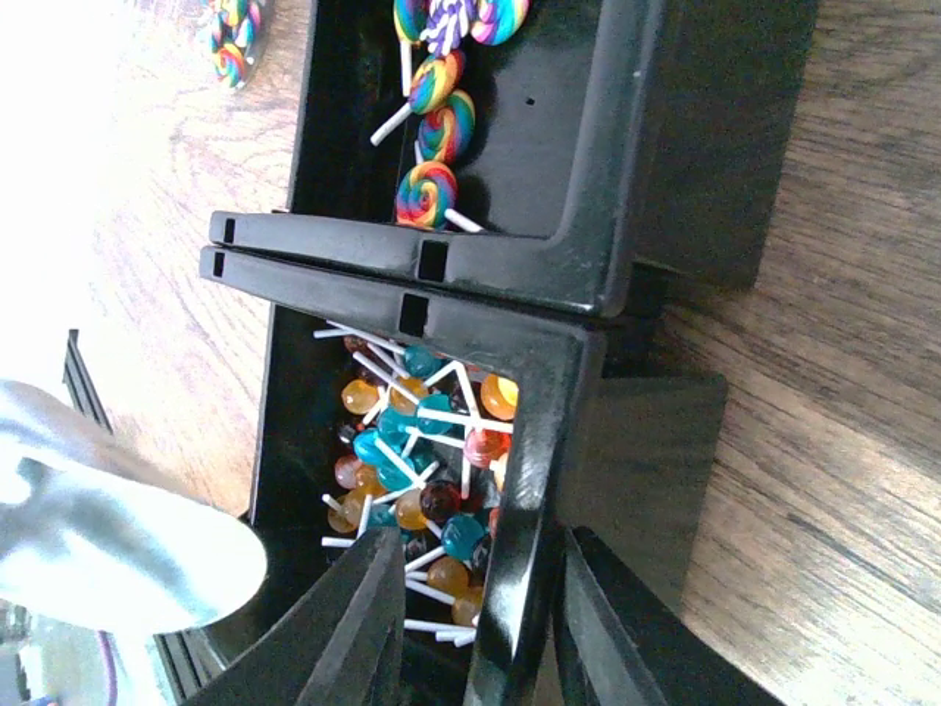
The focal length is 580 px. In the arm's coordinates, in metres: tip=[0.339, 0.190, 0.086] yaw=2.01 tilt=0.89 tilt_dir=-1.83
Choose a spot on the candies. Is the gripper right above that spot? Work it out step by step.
Candies: pixel (438, 502)
Where the gripper would land: (674, 504)
Error right in the picture ~ -0.070 m
Error up in the picture ~ -0.006 m
Picture right, in the arm's axes = (cos(yaw), sin(yaw)) = (cos(2.01), sin(2.01)) = (-0.425, 0.905)
Picture up, in the arm's axes = (-sin(yaw), cos(yaw)) = (-0.905, -0.425)
Move = error right * picture right + error up * picture up = -0.070 * (-0.425, 0.905) + (-0.006) * (-0.905, -0.425) = (0.035, -0.061) m
Goal = tip + move = (0.339, 0.190) + (0.035, -0.061) = (0.374, 0.129) m
Length of the move = sqrt(0.035**2 + (-0.061)**2) = 0.070 m
Lined up (within 0.02 m)? 0.070 >= 0.02, so no
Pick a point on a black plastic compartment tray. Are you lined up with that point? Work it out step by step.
Black plastic compartment tray: pixel (603, 162)
Where the gripper would land: (674, 504)
Error right in the picture ~ 0.028 m (measured parallel to the ground, though from here the point appears left of the landing spot)
Error up in the picture ~ 0.059 m
Picture right, in the arm's axes = (cos(yaw), sin(yaw)) = (cos(2.01), sin(2.01)) = (-0.425, 0.905)
Picture up, in the arm's axes = (-sin(yaw), cos(yaw)) = (-0.905, -0.425)
Move = error right * picture right + error up * picture up = 0.028 * (-0.425, 0.905) + 0.059 * (-0.905, -0.425) = (-0.065, 0.000) m
Goal = tip + move = (0.339, 0.190) + (-0.065, 0.000) = (0.274, 0.190) m
Length of the move = sqrt((-0.065)**2 + 0.000**2) = 0.065 m
Lined up (within 0.02 m)? 0.065 >= 0.02, so no
